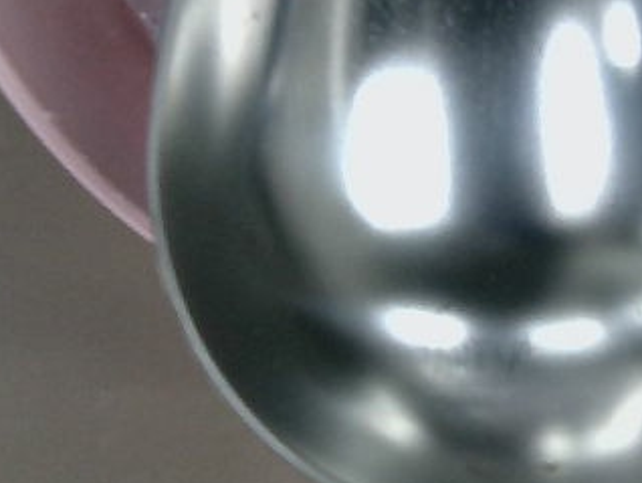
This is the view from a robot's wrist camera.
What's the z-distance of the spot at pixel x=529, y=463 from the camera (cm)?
13.2 centimetres
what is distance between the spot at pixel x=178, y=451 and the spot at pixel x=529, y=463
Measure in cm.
14.3 centimetres
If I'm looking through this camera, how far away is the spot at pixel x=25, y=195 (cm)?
25.2 centimetres
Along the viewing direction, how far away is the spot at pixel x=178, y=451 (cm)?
25.6 centimetres
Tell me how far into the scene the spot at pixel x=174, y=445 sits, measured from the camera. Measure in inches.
10.1 inches
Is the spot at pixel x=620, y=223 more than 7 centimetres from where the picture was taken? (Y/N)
Y
